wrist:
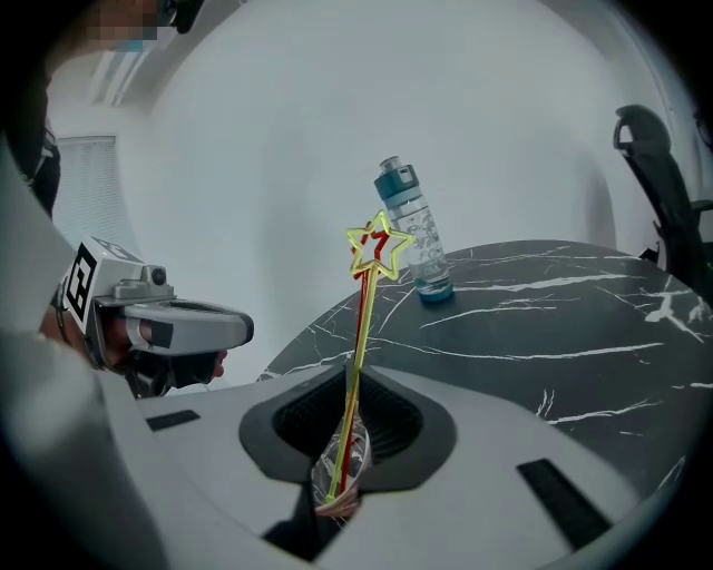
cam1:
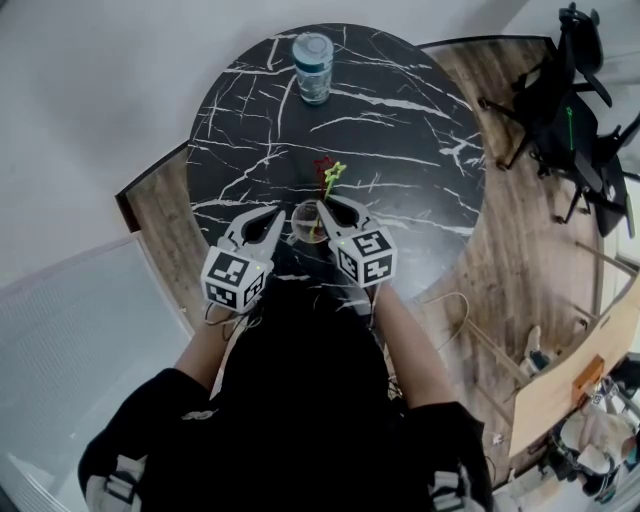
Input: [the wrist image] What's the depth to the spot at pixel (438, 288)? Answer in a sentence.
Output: The image puts the spot at pixel (438, 288) at a depth of 28.7 cm.
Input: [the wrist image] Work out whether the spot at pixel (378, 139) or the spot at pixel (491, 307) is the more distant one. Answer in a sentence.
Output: Of the two, the spot at pixel (378, 139) and the spot at pixel (491, 307), the farther is the spot at pixel (378, 139).
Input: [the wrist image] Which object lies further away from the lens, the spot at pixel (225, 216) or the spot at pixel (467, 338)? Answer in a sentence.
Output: Between the spot at pixel (225, 216) and the spot at pixel (467, 338), the more distant from the lens is the spot at pixel (225, 216).
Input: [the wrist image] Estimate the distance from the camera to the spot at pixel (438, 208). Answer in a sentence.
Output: The spot at pixel (438, 208) is at a depth of 52.6 cm.
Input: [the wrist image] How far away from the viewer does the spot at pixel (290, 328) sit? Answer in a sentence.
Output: The estimated depth of the spot at pixel (290, 328) from the camera is 75.0 cm.
